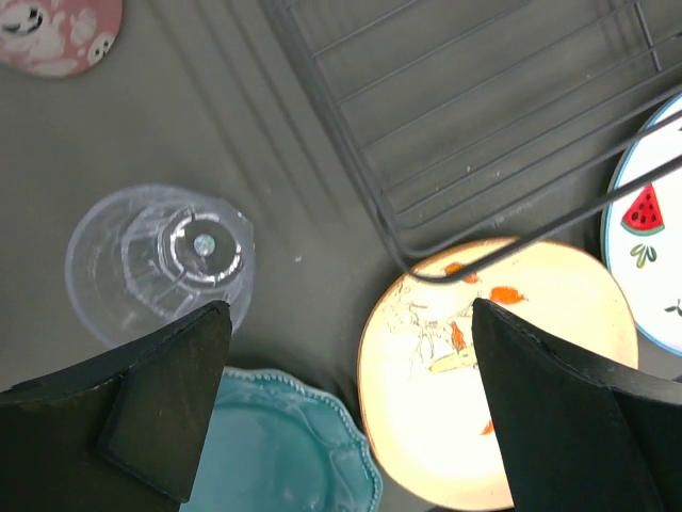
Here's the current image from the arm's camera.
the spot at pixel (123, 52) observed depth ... 9.8 inches
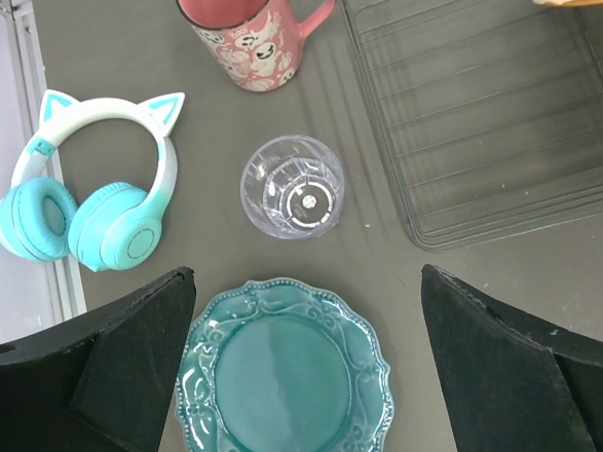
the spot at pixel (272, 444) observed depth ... 14.7 inches
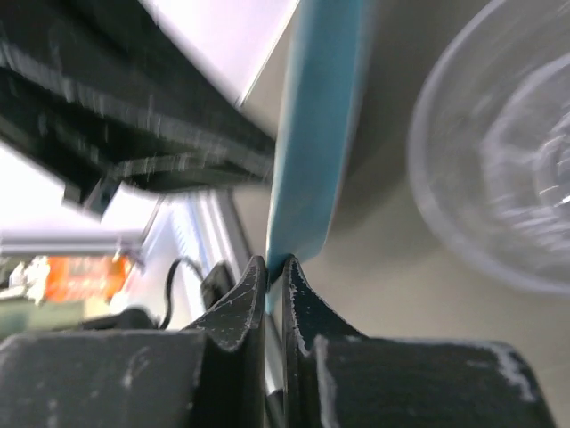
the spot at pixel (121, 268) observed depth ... 28.8 inches
